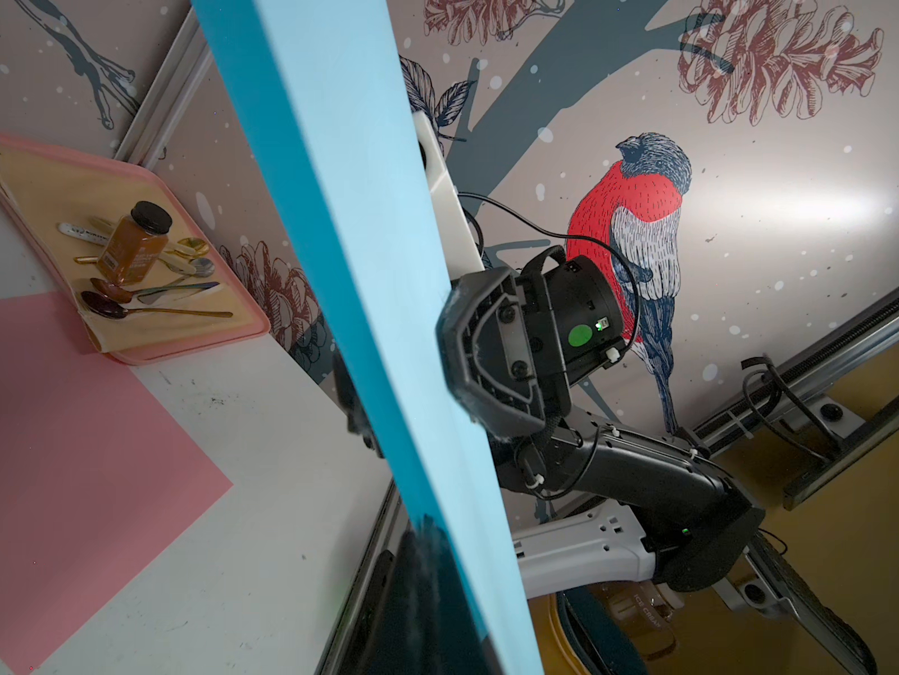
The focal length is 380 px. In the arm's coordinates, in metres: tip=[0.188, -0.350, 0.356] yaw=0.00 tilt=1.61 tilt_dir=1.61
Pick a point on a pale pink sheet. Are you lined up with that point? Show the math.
Pale pink sheet: pixel (48, 479)
Where the gripper would land if lowered vertically: below the image
Error right in the image: about -0.131 m
Error up in the image: about 0.185 m
Image right, in the arm's axes = (cos(yaw), sin(yaw)) = (cos(0.00), sin(0.00)) = (1.000, 0.000)
Image up, in the arm's axes = (-sin(yaw), cos(yaw)) = (0.000, 1.000)
Move = error right * image right + error up * image up = -0.131 * (1.000, 0.000) + 0.185 * (0.000, 1.000) = (-0.131, 0.185) m
Target = tip + move = (0.188, -0.350) + (-0.131, 0.185) = (0.057, -0.165) m
Length of the move = sqrt((-0.131)^2 + 0.185^2) = 0.227 m
Lined up (within 0.02 m)? 0.227 >= 0.02, so no
